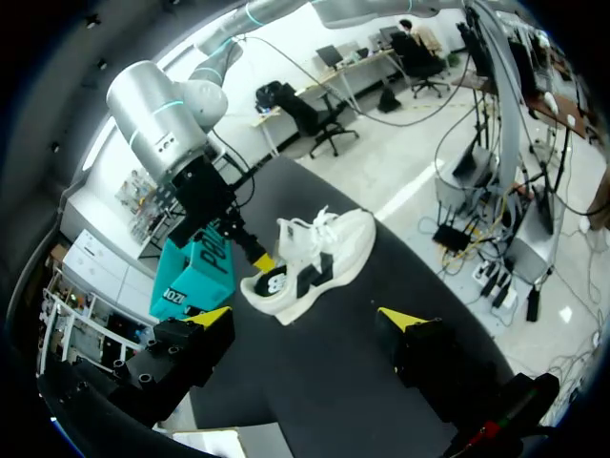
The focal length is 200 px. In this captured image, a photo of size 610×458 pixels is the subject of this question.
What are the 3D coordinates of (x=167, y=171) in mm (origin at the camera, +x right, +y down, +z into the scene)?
(-169, -77, 195)

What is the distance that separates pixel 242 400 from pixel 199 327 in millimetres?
419

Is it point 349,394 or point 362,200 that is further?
point 362,200

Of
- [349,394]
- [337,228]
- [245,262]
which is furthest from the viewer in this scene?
[245,262]

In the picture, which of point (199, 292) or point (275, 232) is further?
point (275, 232)

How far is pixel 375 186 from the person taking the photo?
62.50 inches

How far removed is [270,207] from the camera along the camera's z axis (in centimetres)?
70.2

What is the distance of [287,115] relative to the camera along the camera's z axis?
291.0cm

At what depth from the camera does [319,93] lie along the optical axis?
268.8 cm

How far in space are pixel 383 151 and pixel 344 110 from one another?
1837 mm

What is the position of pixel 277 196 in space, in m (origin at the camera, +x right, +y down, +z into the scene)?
(-0.103, -0.139, 0.724)

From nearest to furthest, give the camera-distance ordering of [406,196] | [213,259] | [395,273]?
[395,273] → [213,259] → [406,196]

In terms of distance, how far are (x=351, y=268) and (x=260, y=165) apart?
10.498 feet

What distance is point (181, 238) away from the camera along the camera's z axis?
23.2 centimetres

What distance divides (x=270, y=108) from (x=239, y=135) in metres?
0.659

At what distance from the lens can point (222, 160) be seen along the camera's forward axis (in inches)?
112.79

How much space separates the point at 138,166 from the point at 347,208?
349.1 centimetres

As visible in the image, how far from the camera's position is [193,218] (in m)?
0.229

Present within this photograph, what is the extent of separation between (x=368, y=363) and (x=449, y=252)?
86.5 cm

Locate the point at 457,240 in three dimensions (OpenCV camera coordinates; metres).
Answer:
(0.784, 0.035, 0.832)

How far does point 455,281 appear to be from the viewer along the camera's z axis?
748 mm

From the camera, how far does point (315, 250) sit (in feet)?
1.119

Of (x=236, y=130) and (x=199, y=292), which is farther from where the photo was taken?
(x=236, y=130)
